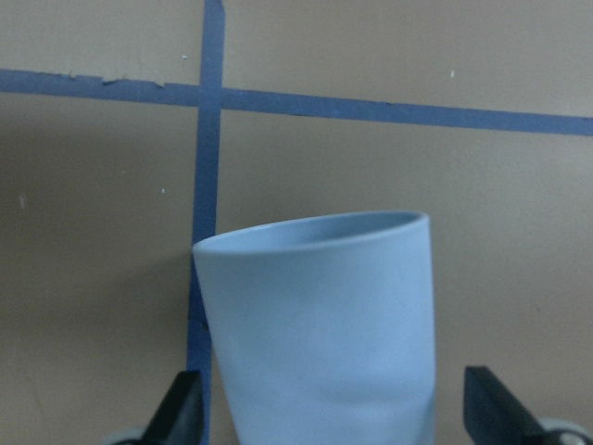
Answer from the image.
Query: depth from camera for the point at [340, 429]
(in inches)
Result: 6.2 in, roughly.
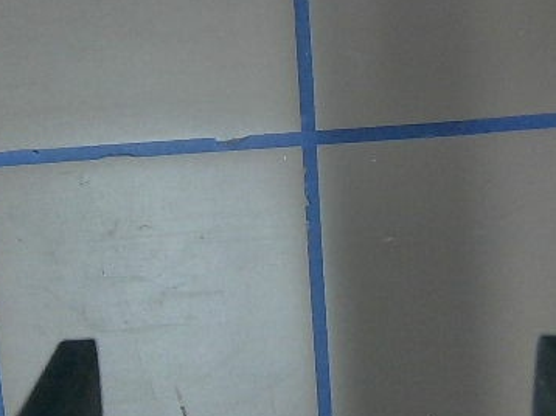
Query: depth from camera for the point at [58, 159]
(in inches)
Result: 19.5 in, roughly.
